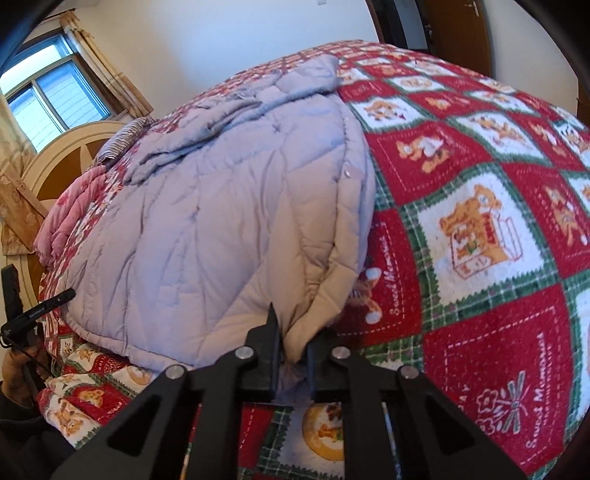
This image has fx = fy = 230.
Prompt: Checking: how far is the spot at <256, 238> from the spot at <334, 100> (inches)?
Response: It comes to 8.0 inches.

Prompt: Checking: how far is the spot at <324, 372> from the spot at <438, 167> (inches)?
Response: It comes to 6.2 inches.

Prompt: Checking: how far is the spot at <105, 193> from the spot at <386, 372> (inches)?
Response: It comes to 38.5 inches.

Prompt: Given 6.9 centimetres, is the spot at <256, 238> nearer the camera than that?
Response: no

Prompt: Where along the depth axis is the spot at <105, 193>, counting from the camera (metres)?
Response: Approximately 0.644 metres.

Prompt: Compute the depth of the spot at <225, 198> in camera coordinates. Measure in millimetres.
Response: I'd estimate 170 millimetres.

